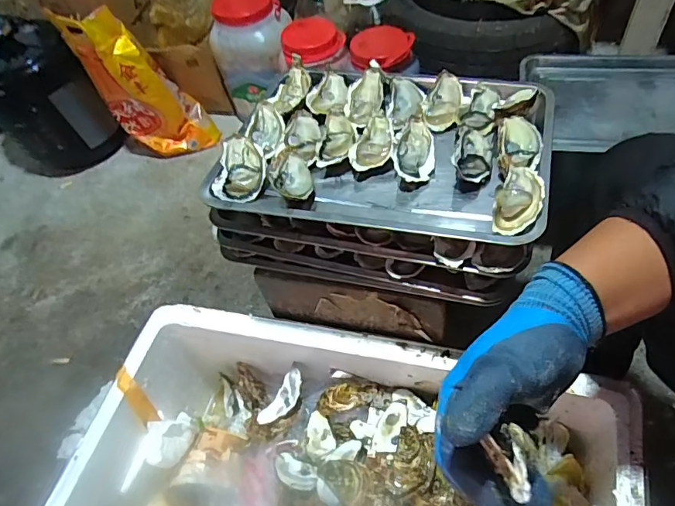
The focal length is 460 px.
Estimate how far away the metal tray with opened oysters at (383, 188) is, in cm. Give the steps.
Edges: (211, 168), (549, 202)
Physical size ~ 42.3 cm
Apparent size = sqrt((549 - 211)**2 + (202 - 168)**2) = 340 px
Depth = focal length * physical size / apparent size = 460 * 42.3 / 340 = 57.2 cm
